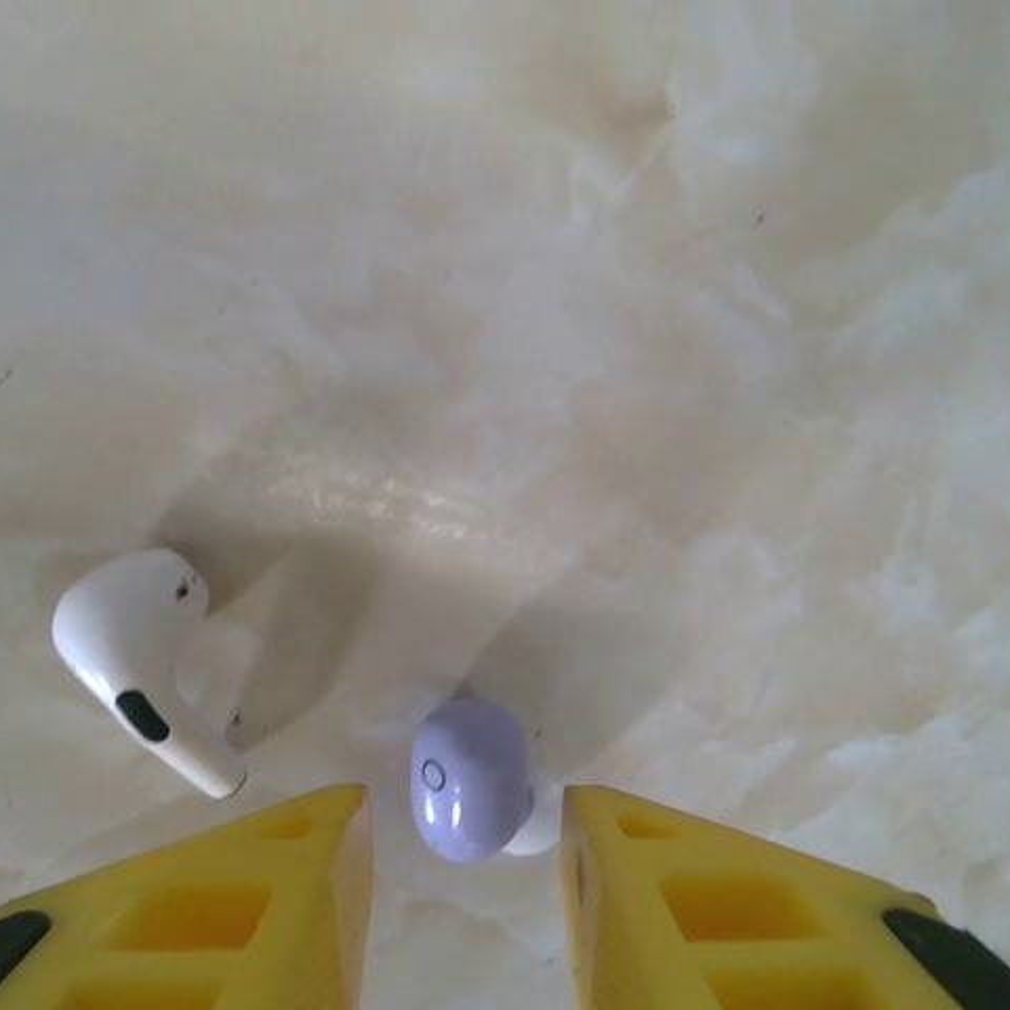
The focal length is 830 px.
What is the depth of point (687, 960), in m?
0.058
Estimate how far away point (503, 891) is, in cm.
12.6
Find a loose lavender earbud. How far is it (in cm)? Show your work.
Pixel: (470, 779)
Edge pixels: (467, 694), (476, 858)
Size in pixels = sqrt((476 - 467)**2 + (858 - 694)**2) = 164 px
Physical size ~ 2.1 cm
Depth = focal length * physical size / size in pixels = 830 * 2.1 / 164 = 10.6 cm
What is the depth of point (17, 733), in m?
0.096
